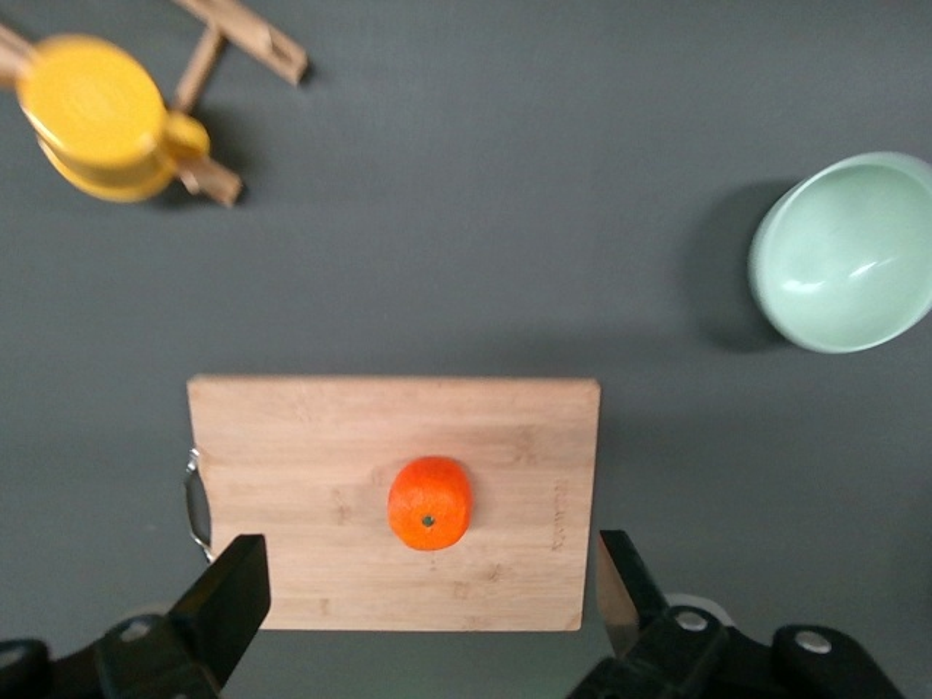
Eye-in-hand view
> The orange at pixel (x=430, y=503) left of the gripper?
Yep.
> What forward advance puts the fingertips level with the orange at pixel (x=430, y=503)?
0.248 m.
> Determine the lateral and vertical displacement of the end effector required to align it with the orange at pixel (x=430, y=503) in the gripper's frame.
0.020 m left and 0.069 m down.
